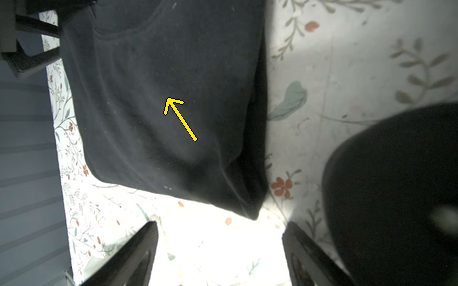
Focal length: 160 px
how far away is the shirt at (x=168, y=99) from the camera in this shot approx. 10.5 cm
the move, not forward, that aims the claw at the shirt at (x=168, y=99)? left 3.3 cm; up 6.2 cm
